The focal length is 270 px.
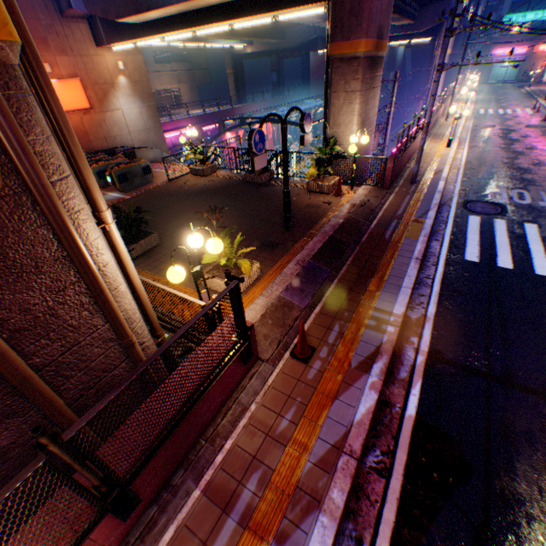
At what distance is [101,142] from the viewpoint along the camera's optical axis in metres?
18.7

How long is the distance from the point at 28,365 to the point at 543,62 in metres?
77.0

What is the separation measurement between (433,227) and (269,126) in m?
38.6

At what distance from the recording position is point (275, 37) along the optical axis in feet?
119

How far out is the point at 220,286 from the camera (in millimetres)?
6359

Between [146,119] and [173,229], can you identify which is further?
[146,119]

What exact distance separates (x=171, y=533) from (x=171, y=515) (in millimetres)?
169

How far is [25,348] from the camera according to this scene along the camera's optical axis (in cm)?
316

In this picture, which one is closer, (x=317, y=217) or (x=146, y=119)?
(x=317, y=217)

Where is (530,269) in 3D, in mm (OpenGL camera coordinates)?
(6757, 101, -7172)

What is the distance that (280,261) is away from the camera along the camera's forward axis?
24.7ft

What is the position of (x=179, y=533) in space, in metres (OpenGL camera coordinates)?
(-1.13, -3.14, -3.29)

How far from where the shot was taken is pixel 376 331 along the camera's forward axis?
5574 millimetres

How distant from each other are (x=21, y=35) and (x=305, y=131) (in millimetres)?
6636

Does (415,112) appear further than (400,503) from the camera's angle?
Yes

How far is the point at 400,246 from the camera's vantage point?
8055mm

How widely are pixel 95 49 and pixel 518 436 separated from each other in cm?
2568

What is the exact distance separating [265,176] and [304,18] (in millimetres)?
19424

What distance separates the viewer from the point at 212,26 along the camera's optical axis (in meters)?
13.2

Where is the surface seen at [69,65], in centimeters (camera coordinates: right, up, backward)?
(-1210, 1235, -1623)

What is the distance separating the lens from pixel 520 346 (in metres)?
5.30

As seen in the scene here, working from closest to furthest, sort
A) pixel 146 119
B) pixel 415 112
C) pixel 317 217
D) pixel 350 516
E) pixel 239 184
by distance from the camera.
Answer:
1. pixel 350 516
2. pixel 317 217
3. pixel 239 184
4. pixel 146 119
5. pixel 415 112

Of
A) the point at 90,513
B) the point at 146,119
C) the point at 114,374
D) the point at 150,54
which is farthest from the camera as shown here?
the point at 150,54
